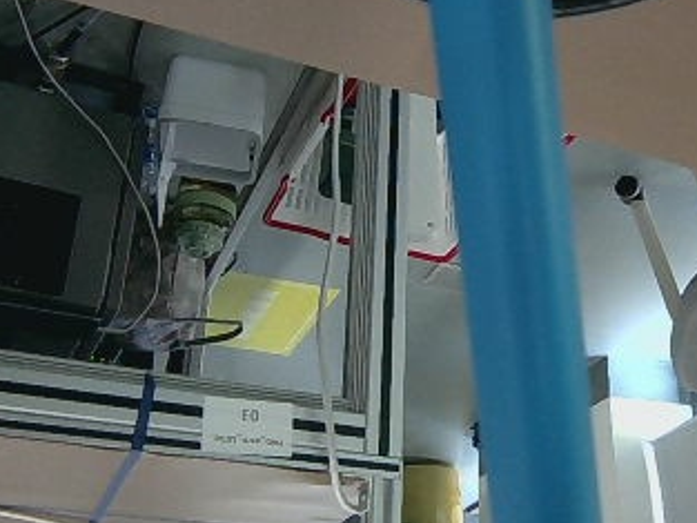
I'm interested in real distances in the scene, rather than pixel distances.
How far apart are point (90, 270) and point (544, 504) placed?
134.1 centimetres

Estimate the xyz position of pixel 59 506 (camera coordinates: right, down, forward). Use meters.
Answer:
(-0.290, 0.249, 1.091)

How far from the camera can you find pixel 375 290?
1.050m

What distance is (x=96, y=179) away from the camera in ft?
4.837

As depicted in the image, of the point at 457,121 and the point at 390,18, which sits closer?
the point at 457,121

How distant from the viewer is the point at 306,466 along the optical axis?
95.7 cm

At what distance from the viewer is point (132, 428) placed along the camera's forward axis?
919mm

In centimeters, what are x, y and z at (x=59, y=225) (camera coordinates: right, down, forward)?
(-37.8, -4.7, 141.7)

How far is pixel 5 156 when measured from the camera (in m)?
1.431

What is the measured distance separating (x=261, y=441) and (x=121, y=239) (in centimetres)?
58.2

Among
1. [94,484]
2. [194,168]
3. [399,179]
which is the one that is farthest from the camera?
[194,168]

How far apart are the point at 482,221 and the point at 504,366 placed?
0.017 meters

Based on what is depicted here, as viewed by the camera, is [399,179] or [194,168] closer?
[399,179]

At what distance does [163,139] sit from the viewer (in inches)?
60.60

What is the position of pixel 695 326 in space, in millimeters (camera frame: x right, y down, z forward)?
(545, 102, 1565)

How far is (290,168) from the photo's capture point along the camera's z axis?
1645mm

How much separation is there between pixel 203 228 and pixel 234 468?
87.7cm

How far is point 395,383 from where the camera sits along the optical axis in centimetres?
102.1

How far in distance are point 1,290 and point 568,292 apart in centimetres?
131.2

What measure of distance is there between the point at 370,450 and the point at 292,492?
0.332 ft

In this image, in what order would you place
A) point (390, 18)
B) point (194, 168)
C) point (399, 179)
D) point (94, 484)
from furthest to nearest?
point (194, 168)
point (399, 179)
point (94, 484)
point (390, 18)

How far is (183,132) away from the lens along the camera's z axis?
1554mm

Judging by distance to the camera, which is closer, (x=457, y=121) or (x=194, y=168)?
(x=457, y=121)
